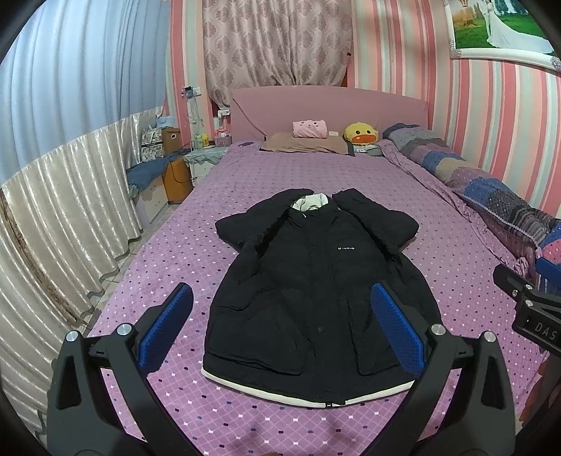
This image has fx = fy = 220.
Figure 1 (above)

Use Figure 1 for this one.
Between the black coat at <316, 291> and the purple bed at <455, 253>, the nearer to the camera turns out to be the black coat.
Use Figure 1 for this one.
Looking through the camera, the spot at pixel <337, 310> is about 17.6 inches away.
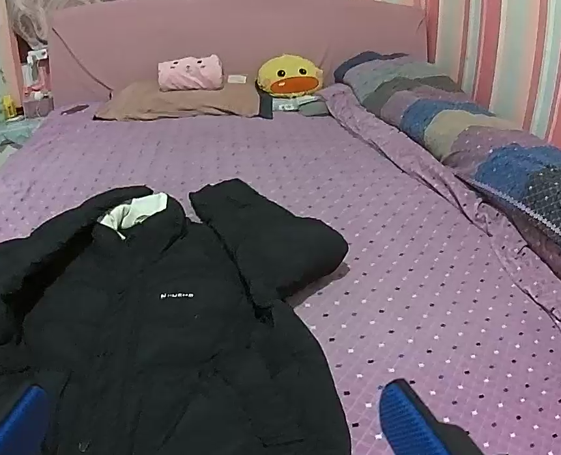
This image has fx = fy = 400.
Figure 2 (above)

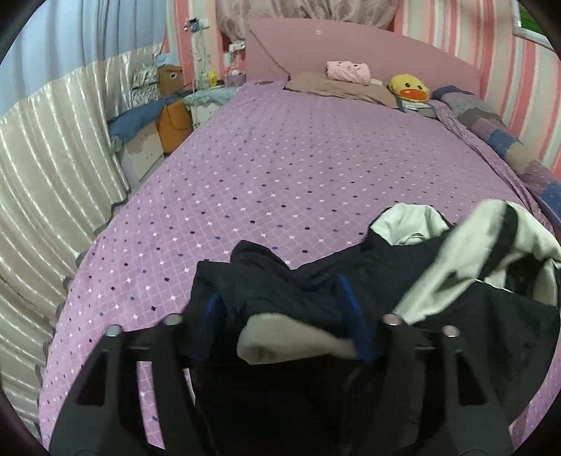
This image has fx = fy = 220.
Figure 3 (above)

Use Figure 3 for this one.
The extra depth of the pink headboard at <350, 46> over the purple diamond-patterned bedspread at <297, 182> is 23.6 inches.
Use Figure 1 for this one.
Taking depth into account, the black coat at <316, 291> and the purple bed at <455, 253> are 23.3 inches apart.
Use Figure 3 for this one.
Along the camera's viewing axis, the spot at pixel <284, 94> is 40.9 inches out.
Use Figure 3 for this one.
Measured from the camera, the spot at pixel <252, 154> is 22.1 inches away.
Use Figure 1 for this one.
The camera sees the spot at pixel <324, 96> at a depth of 67.5 inches.
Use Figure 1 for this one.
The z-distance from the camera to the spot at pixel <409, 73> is 60.0 inches.
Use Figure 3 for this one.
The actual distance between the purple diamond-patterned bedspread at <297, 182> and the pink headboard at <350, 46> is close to 54.0 inches.
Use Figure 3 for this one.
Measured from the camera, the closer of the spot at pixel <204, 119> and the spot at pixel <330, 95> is the spot at pixel <330, 95>.
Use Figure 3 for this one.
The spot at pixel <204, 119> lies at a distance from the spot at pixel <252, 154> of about 47.3 inches.
